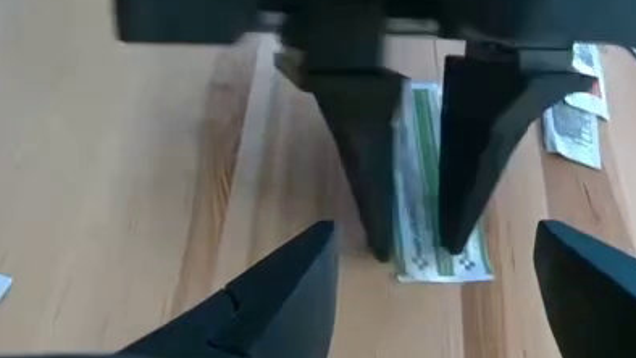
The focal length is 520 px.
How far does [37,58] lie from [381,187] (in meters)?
0.133

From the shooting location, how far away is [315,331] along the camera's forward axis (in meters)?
0.087

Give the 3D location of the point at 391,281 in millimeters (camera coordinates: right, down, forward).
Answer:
(27, 37, 188)

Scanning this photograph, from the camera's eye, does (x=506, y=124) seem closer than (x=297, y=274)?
No

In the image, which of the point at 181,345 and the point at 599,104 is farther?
the point at 599,104

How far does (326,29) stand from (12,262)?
115 mm

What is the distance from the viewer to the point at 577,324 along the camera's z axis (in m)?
0.083

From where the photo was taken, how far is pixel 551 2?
9.6 centimetres

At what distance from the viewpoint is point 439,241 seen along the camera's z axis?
0.199 m

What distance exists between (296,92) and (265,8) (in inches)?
3.16

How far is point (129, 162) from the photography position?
19.0cm

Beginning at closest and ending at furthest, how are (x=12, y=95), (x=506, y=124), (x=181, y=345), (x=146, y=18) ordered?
(x=181, y=345) < (x=146, y=18) < (x=506, y=124) < (x=12, y=95)

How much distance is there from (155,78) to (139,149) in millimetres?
31

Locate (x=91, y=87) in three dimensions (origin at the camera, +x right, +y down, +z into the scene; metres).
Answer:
(-0.081, -0.033, 0.200)

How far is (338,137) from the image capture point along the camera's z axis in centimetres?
16.4

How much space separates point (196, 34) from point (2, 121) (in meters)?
0.092

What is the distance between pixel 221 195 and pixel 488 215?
10.6 centimetres

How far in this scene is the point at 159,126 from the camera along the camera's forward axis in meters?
0.198

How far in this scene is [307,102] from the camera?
0.216m

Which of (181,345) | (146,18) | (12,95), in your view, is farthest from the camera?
(12,95)

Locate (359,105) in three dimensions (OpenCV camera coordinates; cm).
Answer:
(1.3, -2.2, 15.4)

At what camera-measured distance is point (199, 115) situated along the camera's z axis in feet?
0.669
